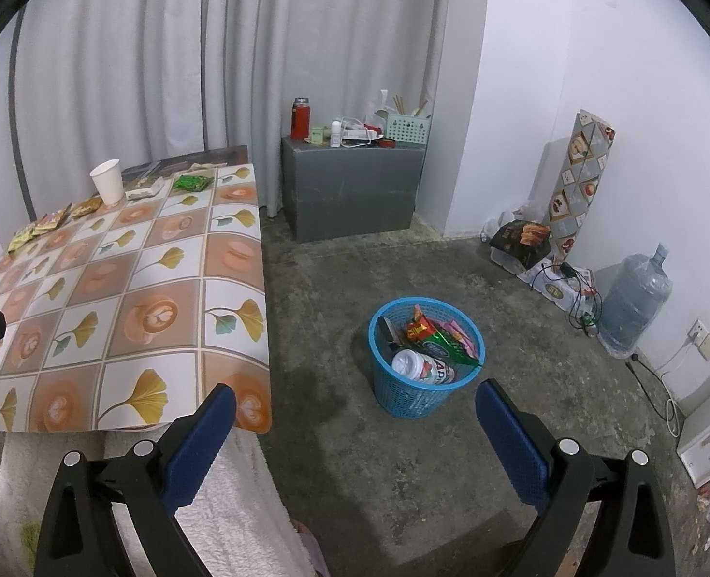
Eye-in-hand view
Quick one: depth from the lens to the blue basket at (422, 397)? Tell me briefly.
Depth: 56.3 centimeters.
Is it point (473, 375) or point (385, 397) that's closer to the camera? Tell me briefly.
The nearer one is point (473, 375).
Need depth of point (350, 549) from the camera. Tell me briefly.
It's 42.6 centimeters away.
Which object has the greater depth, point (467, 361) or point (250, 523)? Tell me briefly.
My answer is point (467, 361).
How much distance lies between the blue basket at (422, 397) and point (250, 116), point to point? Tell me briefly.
roughly 117.6 centimeters
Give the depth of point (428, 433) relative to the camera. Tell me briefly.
The camera is 64.8 centimeters from point (428, 433).
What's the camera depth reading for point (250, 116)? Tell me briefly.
About 101.7 centimeters.
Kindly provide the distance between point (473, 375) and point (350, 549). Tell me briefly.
Roughly 44.1 centimeters.
